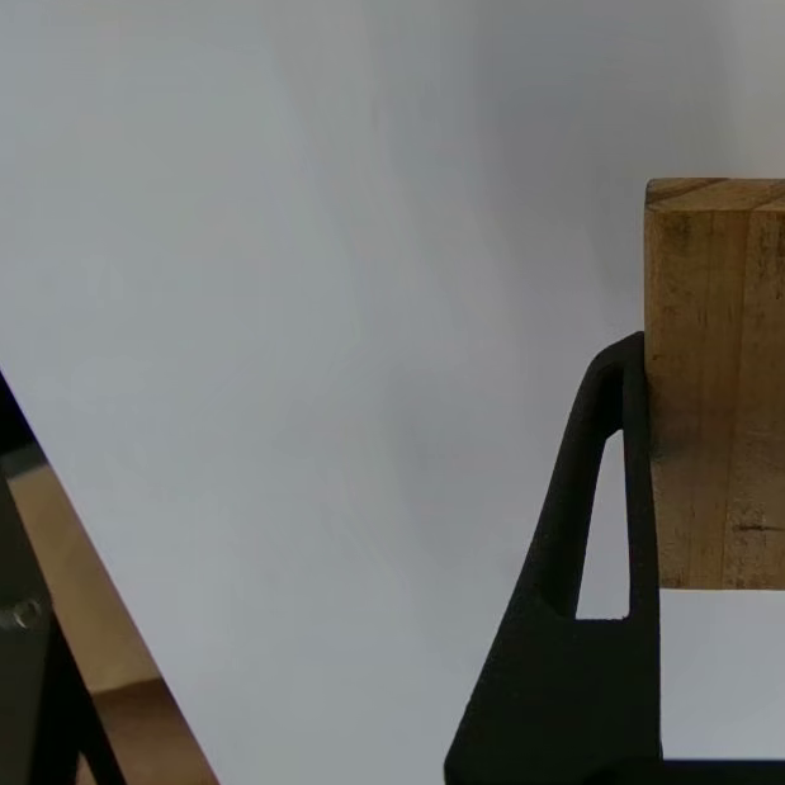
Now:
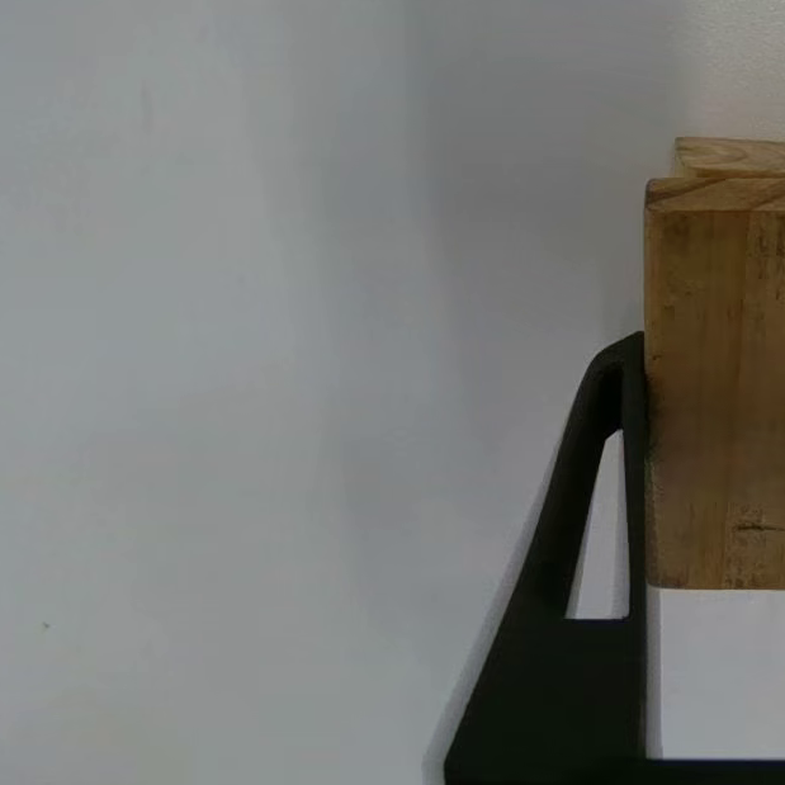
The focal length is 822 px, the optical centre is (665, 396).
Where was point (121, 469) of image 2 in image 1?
[328, 433]
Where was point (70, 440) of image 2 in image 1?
[286, 408]
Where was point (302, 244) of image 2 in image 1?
[492, 227]
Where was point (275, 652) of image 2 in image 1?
[456, 596]
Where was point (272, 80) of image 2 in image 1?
[470, 81]
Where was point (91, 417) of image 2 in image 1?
[305, 387]
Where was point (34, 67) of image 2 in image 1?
[269, 80]
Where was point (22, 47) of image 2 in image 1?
[259, 63]
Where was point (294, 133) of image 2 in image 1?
[488, 128]
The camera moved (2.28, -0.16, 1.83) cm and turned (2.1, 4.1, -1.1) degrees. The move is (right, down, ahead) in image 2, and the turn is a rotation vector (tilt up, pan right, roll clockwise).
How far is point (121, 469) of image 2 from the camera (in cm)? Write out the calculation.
Match in image 1: (328, 433)
Lens distortion: small
With the camera's turn undone = (328, 433) rotated by (-2.1, -4.1, 1.1) degrees = (255, 458)
Parallax in x = 255 − 121 = 134 px
Pixels from centre = 255 − 665 = -410 px
Depth = (focal length × move right − pixels from centre × move ahead) / parallax = (822 × 2.28 − (-410) × 1.83) / 134 = (1874.16 − (-750.3)) / 134 = 2624.46 / 134 = 19.6 cm
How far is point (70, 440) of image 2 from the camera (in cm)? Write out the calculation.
Match in image 1: (286, 408)
Lens distortion: small
With the camera's turn undone = (286, 408) rotated by (-2.1, -4.1, 1.1) degrees = (211, 431)
Parallax in x = 211 − 70 = 141 px
Pixels from centre = 211 − 665 = -454 px
Depth = (focal length × move right − pixels from centre × move ahead) / parallax = (822 × 2.28 − (-454) × 1.83) / 141 = (1874.16 − (-830.82)) / 141 = 2704.98 / 141 = 19.2 cm
